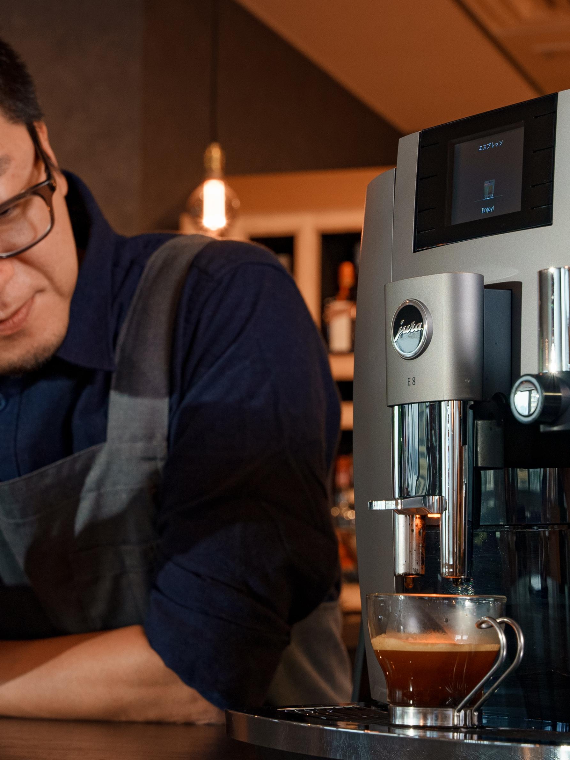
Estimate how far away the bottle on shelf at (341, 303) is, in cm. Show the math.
Edges: (341, 262), (341, 353)
True size: about 27.2 cm
Size in the image = 353 - 262 = 91 px
Focal length: about 1170 px
Distance from the camera = focal length * true size / size in the image = 1170 * 27.2 / 91 = 349.7 cm
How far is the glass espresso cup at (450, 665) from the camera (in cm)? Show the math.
Edges: (371, 645), (524, 645)
True size: about 8.5 cm
Size in the image = 524 - 371 = 153 px
Distance from the camera = focal length * true size / size in the image = 1170 * 8.5 / 153 = 65.0 cm
